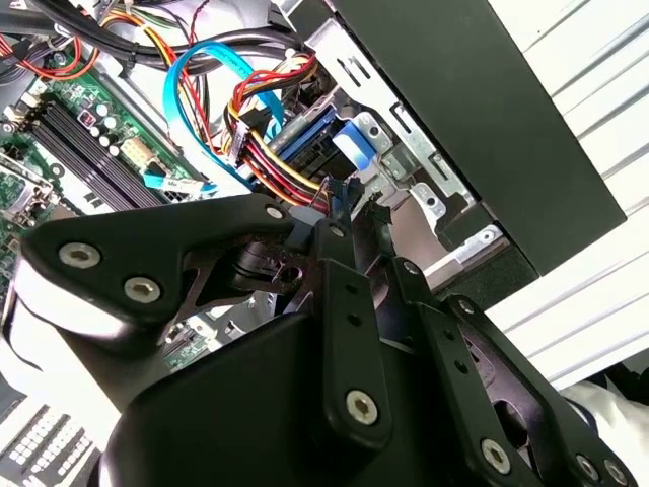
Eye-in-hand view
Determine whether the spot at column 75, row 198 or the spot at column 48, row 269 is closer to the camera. the spot at column 48, row 269
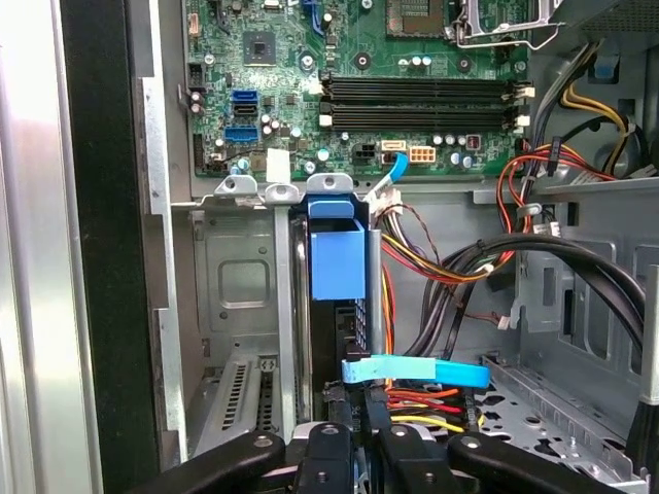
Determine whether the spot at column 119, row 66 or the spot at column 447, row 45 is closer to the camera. the spot at column 119, row 66
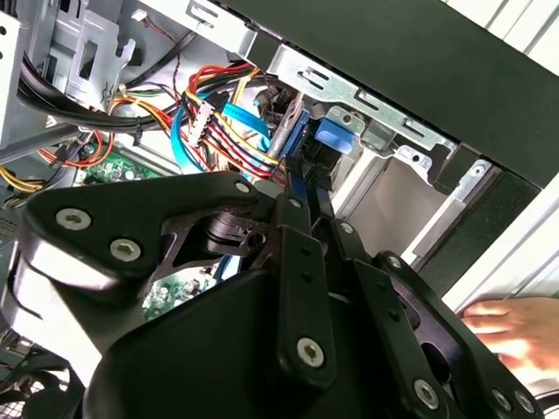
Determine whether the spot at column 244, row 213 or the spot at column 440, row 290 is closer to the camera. the spot at column 244, row 213
